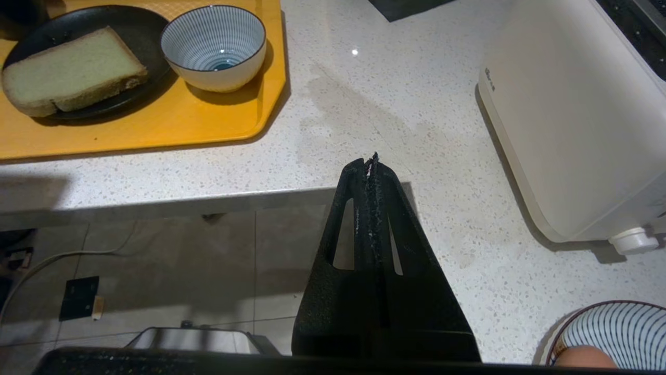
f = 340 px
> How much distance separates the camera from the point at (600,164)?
9.7 in
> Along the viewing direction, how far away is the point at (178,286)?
44.6 in
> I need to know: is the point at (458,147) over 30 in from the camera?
no
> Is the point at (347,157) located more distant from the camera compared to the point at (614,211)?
yes
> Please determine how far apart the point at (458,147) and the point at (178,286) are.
42.2 in
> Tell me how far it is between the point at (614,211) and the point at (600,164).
1.5 in
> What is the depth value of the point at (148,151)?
14.8 in
